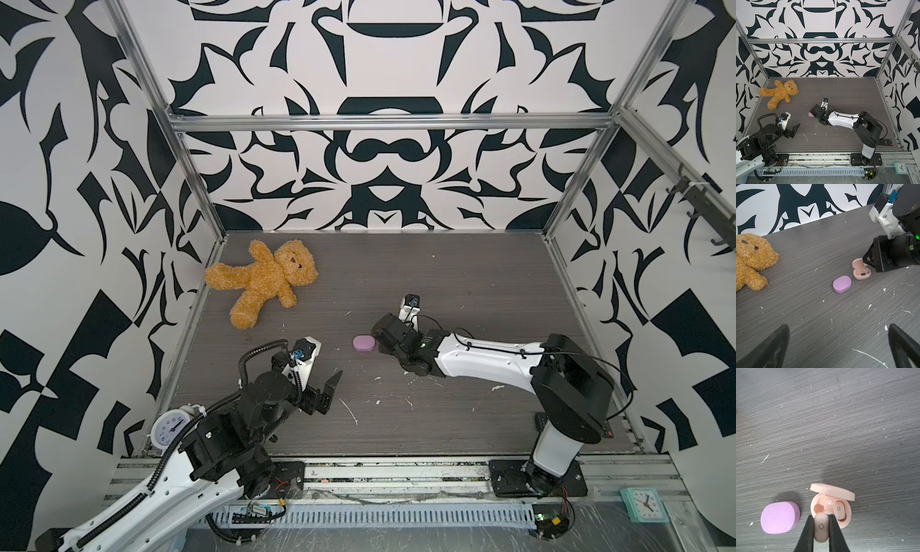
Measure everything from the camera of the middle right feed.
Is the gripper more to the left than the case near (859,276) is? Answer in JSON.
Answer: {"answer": true}
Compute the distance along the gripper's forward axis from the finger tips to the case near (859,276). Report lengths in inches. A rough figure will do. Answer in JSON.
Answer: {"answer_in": 9}
